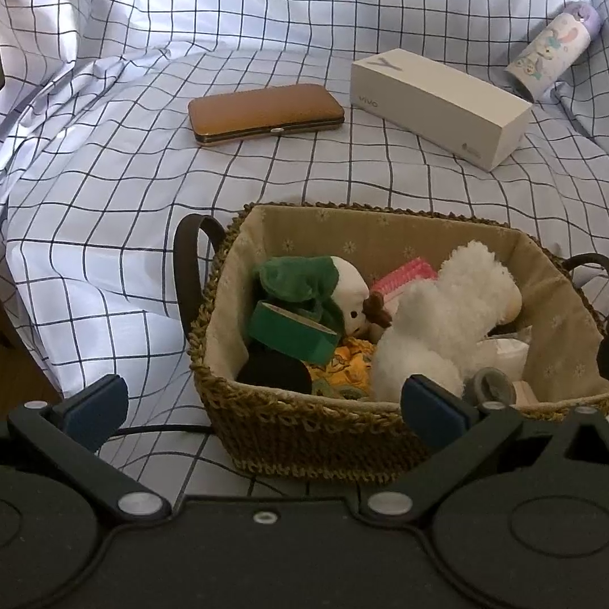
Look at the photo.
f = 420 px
**Question:** Swinging the camera left or right: which one points it more at the checked cloth at (x=127, y=205)?
**Answer:** left

**Question:** If the gripper were directly over the cartoon-printed bottle at (x=553, y=49) but should be over the green hood, which way should it shift to correct the error, right or left?
**Answer:** left

**Question:** To stretch a string straight from the camera to one object, which needs the longer string, the white fluffy plush or the cartoon-printed bottle at (x=553, y=49)?
**Answer:** the cartoon-printed bottle

**Question:** To set a cup at the far left of the pair in the image, next to which object should it go, the green tape roll or the white fluffy plush?
**Answer:** the green tape roll

**Question:** Would the cartoon-printed bottle at (x=553, y=49) need a longer hook than the green hood to pull it in to the camera?
**Answer:** yes

**Question:** Measuring horizontal pixel position from the image's left edge, is the white fluffy plush farther from that edge than the cartoon-printed bottle at (x=553, y=49)?
**Answer:** no

